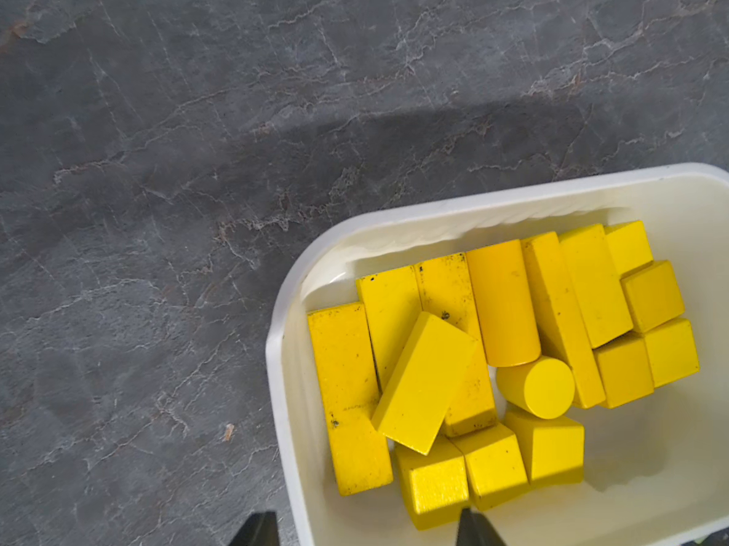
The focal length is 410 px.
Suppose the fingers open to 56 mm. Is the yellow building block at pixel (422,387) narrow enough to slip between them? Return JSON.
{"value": true}

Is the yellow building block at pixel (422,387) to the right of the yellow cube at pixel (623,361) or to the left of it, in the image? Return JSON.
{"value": "left"}

